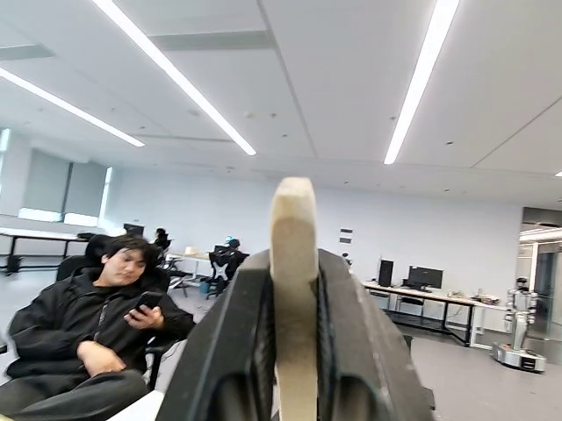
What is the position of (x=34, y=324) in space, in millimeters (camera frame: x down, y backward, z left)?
(344, -971, 942)

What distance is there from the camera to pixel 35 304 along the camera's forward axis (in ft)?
3.353

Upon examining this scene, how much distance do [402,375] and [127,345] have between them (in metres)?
1.292

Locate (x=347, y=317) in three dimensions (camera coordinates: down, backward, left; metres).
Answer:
(0.020, -0.060, -0.013)

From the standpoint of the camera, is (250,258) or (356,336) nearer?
(356,336)

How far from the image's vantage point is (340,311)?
0.204ft

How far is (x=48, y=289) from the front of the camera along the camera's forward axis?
1090mm

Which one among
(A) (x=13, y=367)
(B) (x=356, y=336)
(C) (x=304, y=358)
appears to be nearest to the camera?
(B) (x=356, y=336)

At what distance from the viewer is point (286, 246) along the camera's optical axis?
70mm

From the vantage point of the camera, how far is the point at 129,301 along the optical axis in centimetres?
116.8

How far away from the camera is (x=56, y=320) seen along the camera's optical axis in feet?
3.368

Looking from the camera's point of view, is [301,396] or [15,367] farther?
[15,367]

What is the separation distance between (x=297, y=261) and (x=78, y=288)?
55.60 inches

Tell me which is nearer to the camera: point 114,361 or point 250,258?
point 250,258

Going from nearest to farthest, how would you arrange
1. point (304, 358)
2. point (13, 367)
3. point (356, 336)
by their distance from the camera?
point (356, 336) < point (304, 358) < point (13, 367)

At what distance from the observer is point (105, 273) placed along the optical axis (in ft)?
3.903

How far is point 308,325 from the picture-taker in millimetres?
76

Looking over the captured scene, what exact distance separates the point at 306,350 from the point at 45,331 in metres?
1.322

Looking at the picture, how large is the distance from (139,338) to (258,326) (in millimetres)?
1285

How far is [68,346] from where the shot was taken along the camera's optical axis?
956mm

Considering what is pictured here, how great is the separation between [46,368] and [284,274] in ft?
4.168

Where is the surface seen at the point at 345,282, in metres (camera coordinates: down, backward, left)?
(0.014, -0.072, -0.015)

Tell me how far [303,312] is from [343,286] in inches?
0.56
